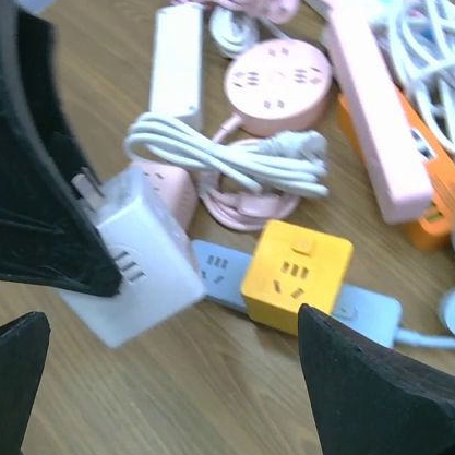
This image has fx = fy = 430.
In this shot, the vertical image direction of the pale blue power strip at x=216, y=268 with respect to the orange strip at x=448, y=192 is down.
The way the round pink socket at x=278, y=80 must go, vertically in the frame, to land at the orange strip at x=448, y=192 is down.
In image terms, the vertical direction the long pink strip at x=381, y=118 must move to reach the orange strip at x=448, y=192 is down.
The depth of the round pink socket at x=278, y=80 relative to the yellow cube socket at x=296, y=273, from the camera's perspective: farther.
Horizontal move in the image needed to bring the yellow cube socket at x=296, y=273 to the long pink strip at x=381, y=118: right.
Measured against the long pink strip at x=381, y=118, the pale blue power strip at x=216, y=268 falls to the left in the image.
Answer: to be horizontally centred in the photo, the orange strip at x=448, y=192 moves left.
For the long pink strip at x=381, y=118 versus the yellow cube socket at x=296, y=273 in the camera frame, the vertical direction is up.
